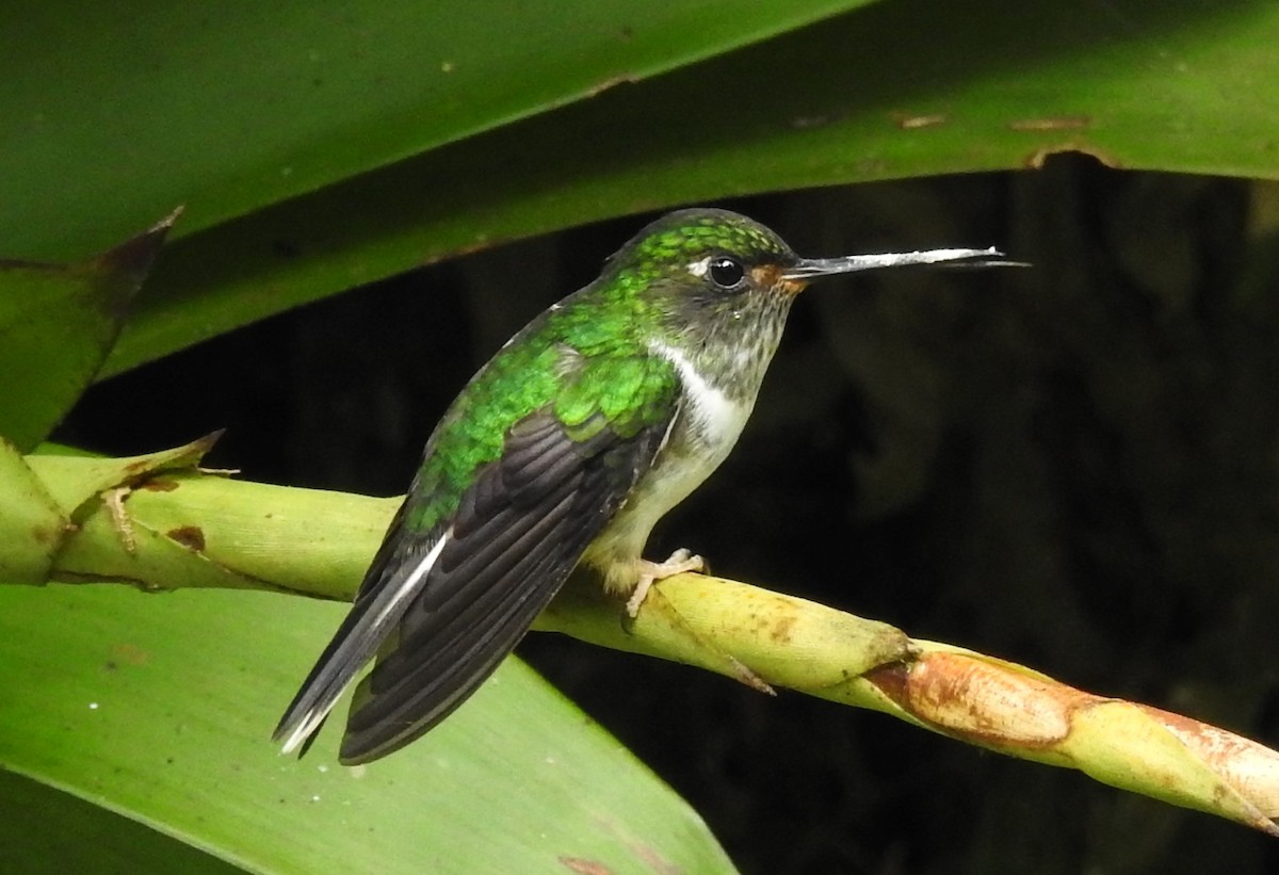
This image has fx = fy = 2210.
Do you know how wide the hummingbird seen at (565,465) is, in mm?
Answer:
29
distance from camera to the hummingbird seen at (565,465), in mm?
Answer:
225
